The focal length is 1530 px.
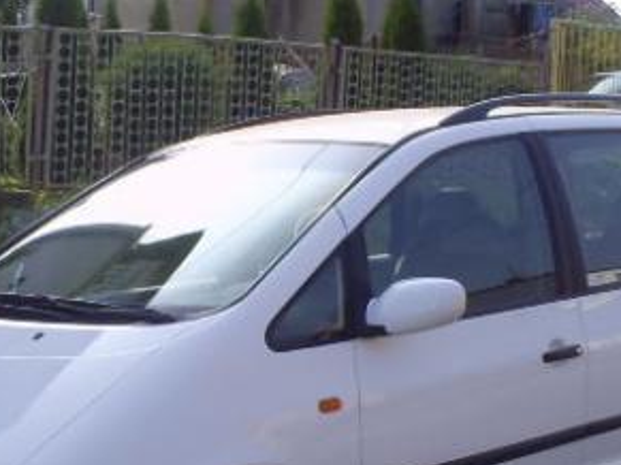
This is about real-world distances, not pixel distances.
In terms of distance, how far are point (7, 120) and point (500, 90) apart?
5621 mm

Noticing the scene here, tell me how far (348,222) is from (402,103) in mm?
8643

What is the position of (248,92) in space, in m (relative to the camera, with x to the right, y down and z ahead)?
(-0.49, -1.09, 12.06)

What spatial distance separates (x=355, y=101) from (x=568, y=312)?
7.57 m

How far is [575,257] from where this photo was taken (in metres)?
5.56

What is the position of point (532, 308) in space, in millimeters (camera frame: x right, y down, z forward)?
(765, 263, 5310)

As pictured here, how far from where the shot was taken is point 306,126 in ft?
19.0

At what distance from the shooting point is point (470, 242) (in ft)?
17.3

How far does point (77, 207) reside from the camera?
5.78 metres

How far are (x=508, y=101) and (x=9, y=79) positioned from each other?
5709 millimetres

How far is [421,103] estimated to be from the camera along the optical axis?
13579 millimetres

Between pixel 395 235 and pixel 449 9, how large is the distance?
27279mm

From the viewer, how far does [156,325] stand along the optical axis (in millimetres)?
4490

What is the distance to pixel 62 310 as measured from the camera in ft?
15.7

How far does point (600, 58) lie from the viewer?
54.5 feet

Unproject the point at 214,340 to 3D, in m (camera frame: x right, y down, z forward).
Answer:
(-0.28, 0.31, 4.39)

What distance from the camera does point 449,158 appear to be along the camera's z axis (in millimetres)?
5300

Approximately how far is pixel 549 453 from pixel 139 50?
6645 mm
